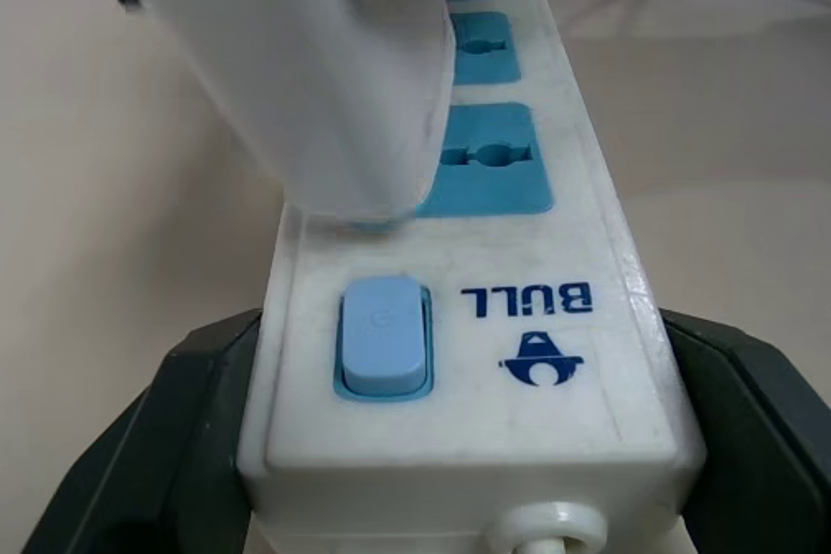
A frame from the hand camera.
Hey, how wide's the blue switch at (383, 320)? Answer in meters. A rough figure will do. 0.01 meters
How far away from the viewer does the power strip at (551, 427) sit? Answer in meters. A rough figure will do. 0.08 meters
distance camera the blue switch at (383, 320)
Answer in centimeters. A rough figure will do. 8 centimeters
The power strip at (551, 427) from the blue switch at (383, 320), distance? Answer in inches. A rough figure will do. 1 inch
